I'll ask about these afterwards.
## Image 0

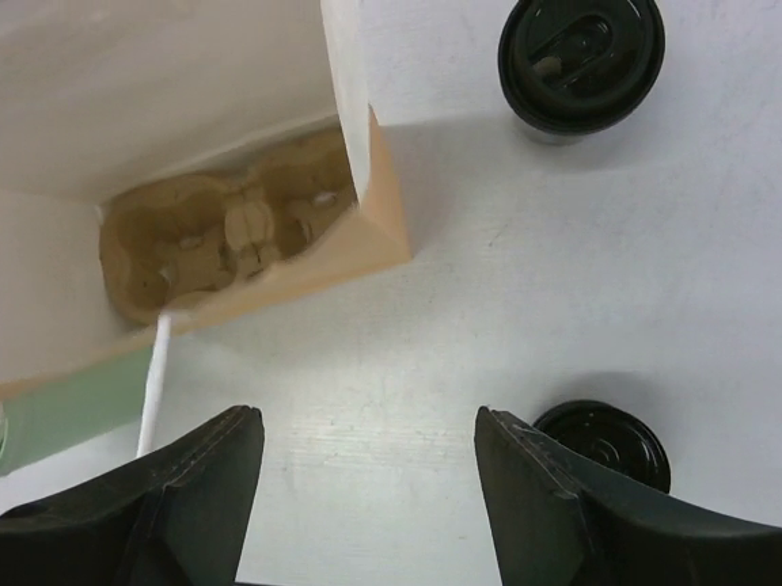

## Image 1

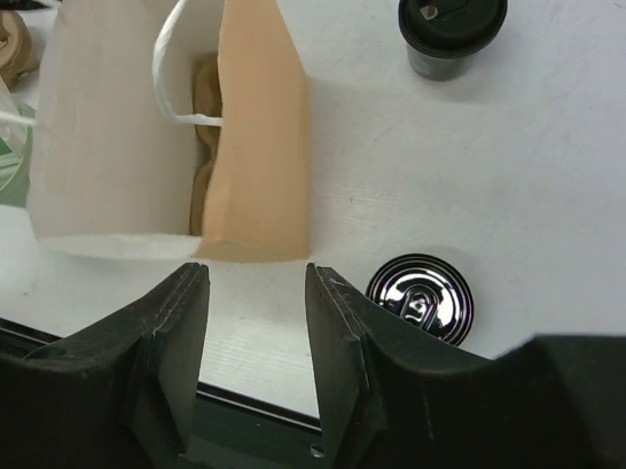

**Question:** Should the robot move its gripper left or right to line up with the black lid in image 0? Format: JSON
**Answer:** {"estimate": "right"}

